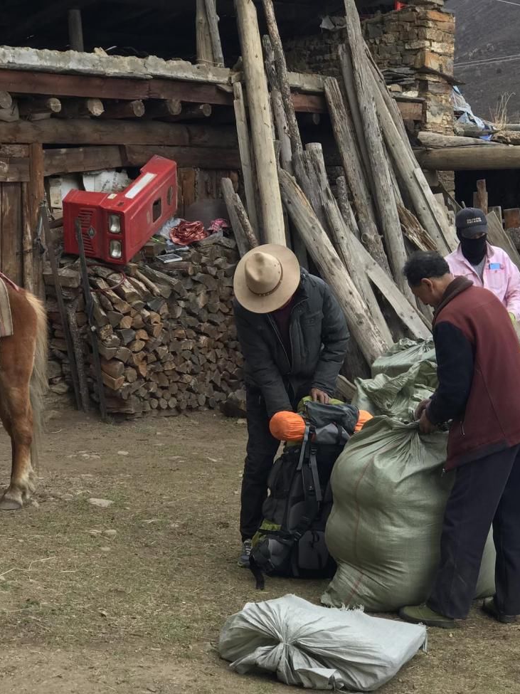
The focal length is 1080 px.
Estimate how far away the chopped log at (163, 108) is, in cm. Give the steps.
Opposite edges: (145, 109), (182, 107)
Actual size: about 35.0 cm
Apparent size = sqrt((182 - 145)^2 + (109 - 107)^2) = 37 px
Depth = focal length * actual size / apparent size = 1080 * 35.0 / 37 = 1021.6 cm
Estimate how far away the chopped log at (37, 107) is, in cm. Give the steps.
Opposite edges: (18, 106), (61, 104)
Actual size: about 37.2 cm
Apparent size = sqrt((61 - 18)^2 + (106 - 104)^2) = 43 px
Depth = focal length * actual size / apparent size = 1080 * 37.2 / 43 = 934.3 cm
